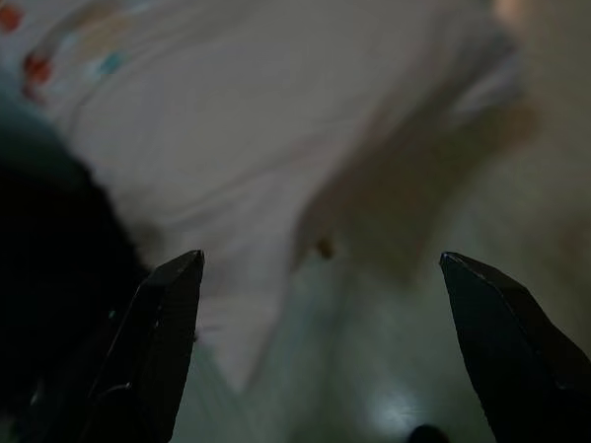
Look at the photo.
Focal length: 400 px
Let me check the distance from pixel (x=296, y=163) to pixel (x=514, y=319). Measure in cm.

22.0 centimeters

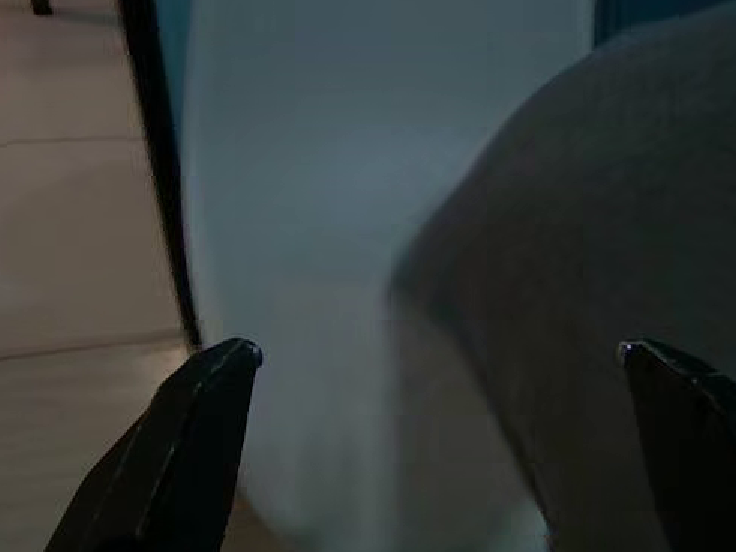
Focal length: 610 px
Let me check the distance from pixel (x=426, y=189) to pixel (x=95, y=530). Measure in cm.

47.7 centimeters

